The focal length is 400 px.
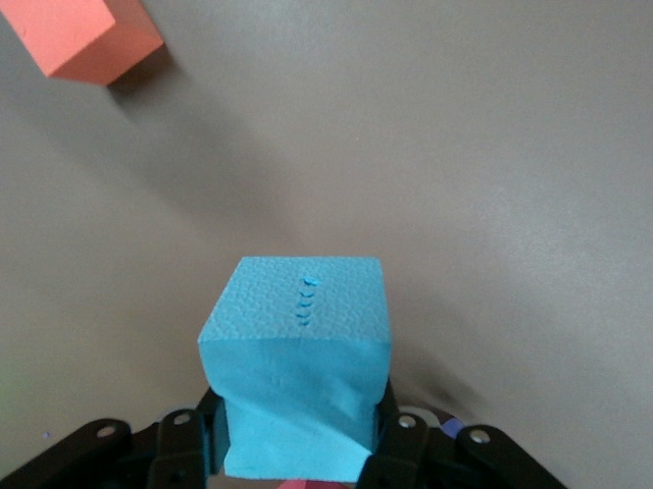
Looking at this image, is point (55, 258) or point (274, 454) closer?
point (274, 454)

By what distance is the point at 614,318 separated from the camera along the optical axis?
0.319 metres

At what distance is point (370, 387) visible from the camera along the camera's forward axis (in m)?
0.122

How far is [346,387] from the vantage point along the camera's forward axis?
12.2cm

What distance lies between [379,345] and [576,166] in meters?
0.255

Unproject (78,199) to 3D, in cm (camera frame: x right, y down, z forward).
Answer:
(-21.2, -4.2, 33.0)

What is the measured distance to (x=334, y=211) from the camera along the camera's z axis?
0.314 m

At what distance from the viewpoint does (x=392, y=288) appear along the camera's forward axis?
32.8cm

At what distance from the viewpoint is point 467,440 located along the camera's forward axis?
0.345ft

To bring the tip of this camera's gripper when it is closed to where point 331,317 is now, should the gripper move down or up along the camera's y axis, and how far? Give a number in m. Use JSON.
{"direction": "up", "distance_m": 0.041}

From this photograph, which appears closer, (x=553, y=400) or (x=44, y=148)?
(x=44, y=148)

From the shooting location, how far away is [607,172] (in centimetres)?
28.7

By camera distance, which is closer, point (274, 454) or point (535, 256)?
point (274, 454)

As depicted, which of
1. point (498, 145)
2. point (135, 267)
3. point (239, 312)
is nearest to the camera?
point (239, 312)

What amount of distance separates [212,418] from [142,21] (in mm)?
270

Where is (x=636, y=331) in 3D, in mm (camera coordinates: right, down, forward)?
(250, 68, 320)

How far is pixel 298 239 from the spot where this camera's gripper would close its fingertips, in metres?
0.174

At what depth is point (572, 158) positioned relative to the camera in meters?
0.286

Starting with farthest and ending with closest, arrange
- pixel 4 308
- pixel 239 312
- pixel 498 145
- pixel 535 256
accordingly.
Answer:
pixel 4 308, pixel 535 256, pixel 498 145, pixel 239 312

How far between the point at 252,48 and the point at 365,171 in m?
0.121

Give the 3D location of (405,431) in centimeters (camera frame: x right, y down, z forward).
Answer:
(2.1, 5.1, 11.1)

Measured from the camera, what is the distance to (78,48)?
9.38 inches

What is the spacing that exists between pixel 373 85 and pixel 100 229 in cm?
25.5

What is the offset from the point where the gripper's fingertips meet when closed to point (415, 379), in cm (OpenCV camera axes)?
(8.7, 5.4, 18.7)

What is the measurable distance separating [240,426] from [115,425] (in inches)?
1.50

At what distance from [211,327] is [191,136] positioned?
227 millimetres

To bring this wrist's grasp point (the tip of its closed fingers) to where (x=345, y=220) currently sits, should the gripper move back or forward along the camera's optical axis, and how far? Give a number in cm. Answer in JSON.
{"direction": "forward", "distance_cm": 15.1}
